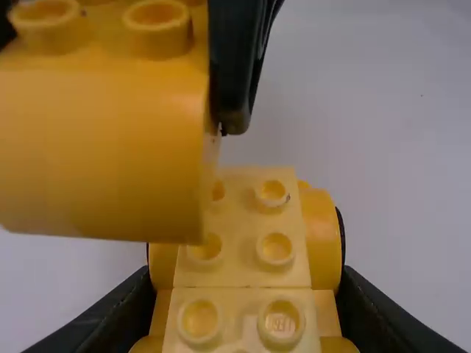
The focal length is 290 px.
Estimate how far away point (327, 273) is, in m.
0.081
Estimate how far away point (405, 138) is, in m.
0.151
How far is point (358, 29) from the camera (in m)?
0.233
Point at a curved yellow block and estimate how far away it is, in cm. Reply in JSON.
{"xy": [319, 215], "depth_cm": 8.5}
